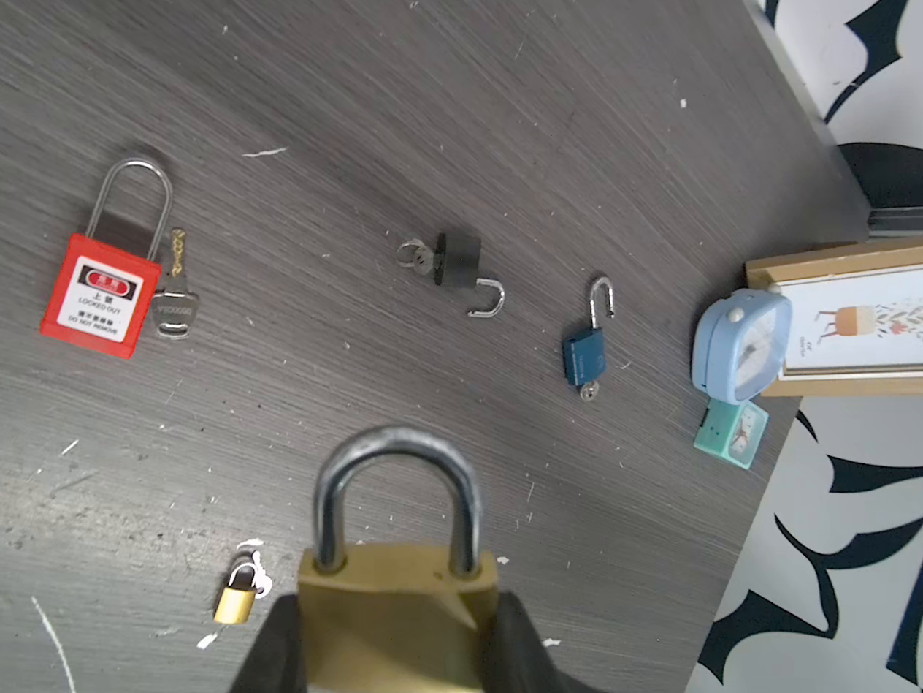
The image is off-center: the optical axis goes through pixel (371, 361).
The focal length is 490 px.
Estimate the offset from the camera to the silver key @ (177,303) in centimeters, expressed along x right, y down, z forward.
(-11.3, -2.1, 25.7)
